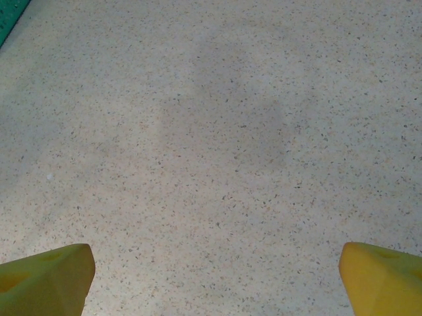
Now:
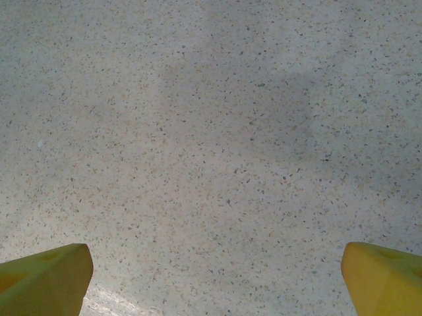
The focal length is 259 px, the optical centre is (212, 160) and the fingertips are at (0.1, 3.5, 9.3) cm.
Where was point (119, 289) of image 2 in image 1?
[120, 308]
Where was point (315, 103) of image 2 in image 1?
[287, 140]
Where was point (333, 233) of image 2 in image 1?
[306, 248]
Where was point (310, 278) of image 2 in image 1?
[289, 288]
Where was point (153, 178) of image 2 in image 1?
[152, 205]
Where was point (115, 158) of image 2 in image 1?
[118, 188]
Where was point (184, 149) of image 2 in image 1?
[179, 180]
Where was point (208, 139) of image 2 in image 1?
[199, 171]
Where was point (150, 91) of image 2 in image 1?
[150, 131]
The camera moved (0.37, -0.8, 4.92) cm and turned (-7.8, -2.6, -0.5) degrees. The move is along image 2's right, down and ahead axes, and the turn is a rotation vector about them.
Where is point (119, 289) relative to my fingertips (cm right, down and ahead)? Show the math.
Same point in image 1: (120, 308)
Lens distortion: small
Without the rotation = (120, 308) rotated by (7.8, 2.6, 0.5) degrees = (137, 262)
Disparity in y = 262 - 289 = -27 px
Pixels from centre = 262 - 160 = 102 px
Depth = (focal length * move down - pixels from centre * move ahead) / disparity = (259 * (-0.8) - 102 * 4.92) / (-27) = (-207.2 - 501.84) / (-27) = -709.04 / (-27) = 26.3 cm
Right of the camera ~ -9.5 cm
Down from the camera ~ 13.3 cm
From the fingertips = (right, down, depth) - fingertips = (-9.5, 13.3, 26.3) - (0.1, 3.5, 9.3) = (-9.6, 9.8, 17.0) cm
If I closed now, would that point be between the fingertips? no
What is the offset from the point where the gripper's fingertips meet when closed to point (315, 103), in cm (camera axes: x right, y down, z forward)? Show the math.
Same point in image 1: (287, 140)
Lens distortion: small
Without the rotation = (287, 140) rotated by (7.8, 2.6, 0.5) degrees = (302, 104)
Disparity in x = 302 - 315 = -13 px
Pixels from centre = 302 - 212 = 90 px
Depth = (focal length * move right - pixels from centre * move ahead) / disparity = (259 * 0.37 - 90 * 4.92) / (-13) = (95.83 - 442.8) / (-13) = -346.97 / (-13) = 26.7 cm
Right of the camera = (x - centre x) * depth / focal length = (315 - 212) * 26.7 / 259 = 10.6 cm
Down from the camera = (y - centre y) * depth / focal length = (103 - 160) * 26.7 / 259 = -5.9 cm
From the fingertips = (right, down, depth) - fingertips = (10.6, -5.9, 26.7) - (0.1, 3.5, 9.3) = (10.5, -9.4, 17.4) cm
If I closed now, would that point be between the fingertips? no
